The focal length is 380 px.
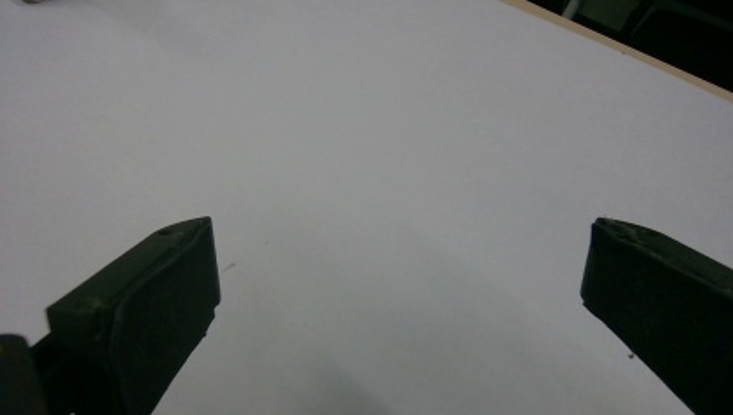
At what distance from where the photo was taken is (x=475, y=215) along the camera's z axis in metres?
0.202

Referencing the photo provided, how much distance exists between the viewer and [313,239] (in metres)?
0.179

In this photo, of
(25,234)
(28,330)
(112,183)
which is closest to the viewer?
(28,330)

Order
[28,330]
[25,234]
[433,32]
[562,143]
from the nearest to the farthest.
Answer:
[28,330] → [25,234] → [562,143] → [433,32]

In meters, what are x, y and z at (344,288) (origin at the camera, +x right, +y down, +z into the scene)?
(-0.010, 0.035, 0.166)

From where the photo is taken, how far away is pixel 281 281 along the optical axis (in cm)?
16.3

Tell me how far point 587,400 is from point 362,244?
113mm

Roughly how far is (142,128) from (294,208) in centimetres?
9.8

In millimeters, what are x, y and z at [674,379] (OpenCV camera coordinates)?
(56, 31, 68)

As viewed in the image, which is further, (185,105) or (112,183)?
(185,105)

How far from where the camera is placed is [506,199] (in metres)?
0.213

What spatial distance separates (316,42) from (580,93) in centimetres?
20.6

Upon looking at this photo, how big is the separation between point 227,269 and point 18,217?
0.094 meters

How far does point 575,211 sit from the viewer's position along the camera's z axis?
215mm

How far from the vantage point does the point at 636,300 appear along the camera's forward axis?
0.245 feet

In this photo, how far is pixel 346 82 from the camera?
10.14 inches

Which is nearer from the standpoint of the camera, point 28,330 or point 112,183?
point 28,330

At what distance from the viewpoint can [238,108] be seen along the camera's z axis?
0.226 meters

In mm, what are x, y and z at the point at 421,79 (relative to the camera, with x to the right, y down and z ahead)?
(40, -92, 273)

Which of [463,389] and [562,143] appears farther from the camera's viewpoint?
[562,143]

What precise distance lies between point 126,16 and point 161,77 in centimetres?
8.0

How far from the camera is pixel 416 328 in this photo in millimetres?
160

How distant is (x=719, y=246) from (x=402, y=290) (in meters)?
0.192
